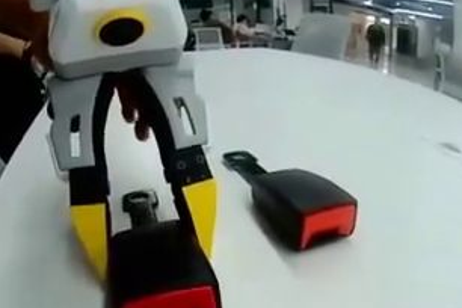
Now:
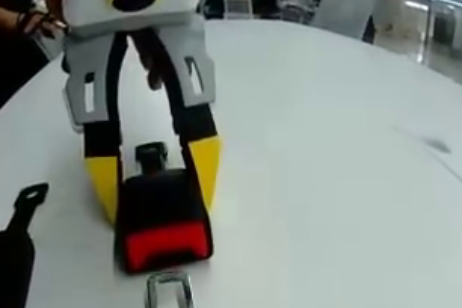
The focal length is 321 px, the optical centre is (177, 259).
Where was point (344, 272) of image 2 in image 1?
[431, 244]
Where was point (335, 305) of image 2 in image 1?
[437, 265]
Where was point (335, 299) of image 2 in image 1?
[435, 261]
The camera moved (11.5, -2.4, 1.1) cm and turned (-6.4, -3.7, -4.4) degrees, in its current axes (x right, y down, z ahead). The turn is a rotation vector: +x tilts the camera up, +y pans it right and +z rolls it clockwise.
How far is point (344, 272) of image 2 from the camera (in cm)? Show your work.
Same point in image 1: (431, 244)
Lens distortion: too large to triangulate
Estimated depth ≈ 16.5 cm
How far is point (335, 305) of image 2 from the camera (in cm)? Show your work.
Same point in image 1: (437, 265)
Lens distortion: too large to triangulate
Estimated depth ≈ 15.0 cm
